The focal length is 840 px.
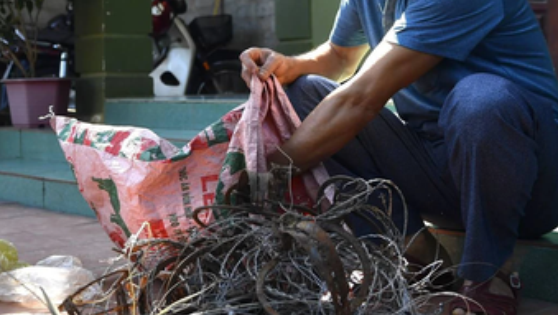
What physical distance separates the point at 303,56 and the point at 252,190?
60 centimetres

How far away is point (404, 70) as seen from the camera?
1788 millimetres

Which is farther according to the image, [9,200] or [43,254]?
[9,200]

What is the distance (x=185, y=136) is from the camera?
163 inches

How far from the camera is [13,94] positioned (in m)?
5.36

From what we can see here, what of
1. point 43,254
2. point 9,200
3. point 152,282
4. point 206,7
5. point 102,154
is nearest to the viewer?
point 152,282

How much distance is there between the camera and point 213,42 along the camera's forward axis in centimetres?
756

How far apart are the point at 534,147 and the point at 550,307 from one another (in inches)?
17.6

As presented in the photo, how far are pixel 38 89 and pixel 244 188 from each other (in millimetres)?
3812

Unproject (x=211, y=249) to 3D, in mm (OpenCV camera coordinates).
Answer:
(-122, 165, 1519)

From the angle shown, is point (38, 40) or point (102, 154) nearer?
point (102, 154)

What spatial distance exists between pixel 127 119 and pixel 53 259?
2699mm

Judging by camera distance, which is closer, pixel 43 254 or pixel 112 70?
pixel 43 254

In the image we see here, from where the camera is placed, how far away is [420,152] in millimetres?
2036

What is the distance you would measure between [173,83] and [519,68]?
5496 millimetres

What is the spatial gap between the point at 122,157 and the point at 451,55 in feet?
2.46

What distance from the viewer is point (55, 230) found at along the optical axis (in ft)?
10.9

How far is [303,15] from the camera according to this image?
5262mm

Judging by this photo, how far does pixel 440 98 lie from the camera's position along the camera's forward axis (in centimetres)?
201

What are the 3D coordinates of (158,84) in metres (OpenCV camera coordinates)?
(-1.06, -0.64, 7.31)

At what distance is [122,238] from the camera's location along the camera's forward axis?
1972 millimetres

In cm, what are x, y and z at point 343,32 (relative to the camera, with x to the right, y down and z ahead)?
(17, -34, 230)

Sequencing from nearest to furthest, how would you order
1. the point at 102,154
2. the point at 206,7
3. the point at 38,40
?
the point at 102,154 → the point at 38,40 → the point at 206,7
